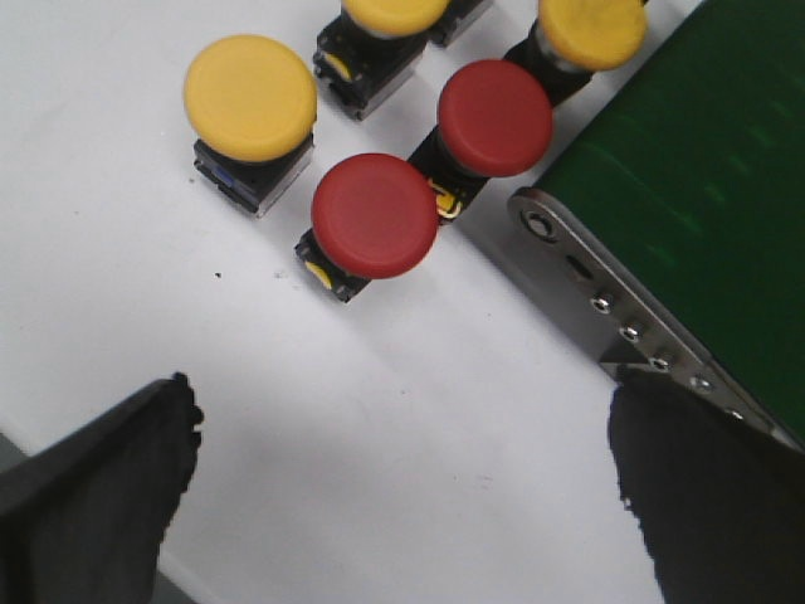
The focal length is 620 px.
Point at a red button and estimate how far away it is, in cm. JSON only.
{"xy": [375, 220], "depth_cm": 18.2}
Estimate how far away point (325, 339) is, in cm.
24.9
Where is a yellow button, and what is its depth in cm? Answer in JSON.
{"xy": [249, 91], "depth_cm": 18.0}
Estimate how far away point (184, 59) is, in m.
0.254
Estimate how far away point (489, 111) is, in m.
0.194
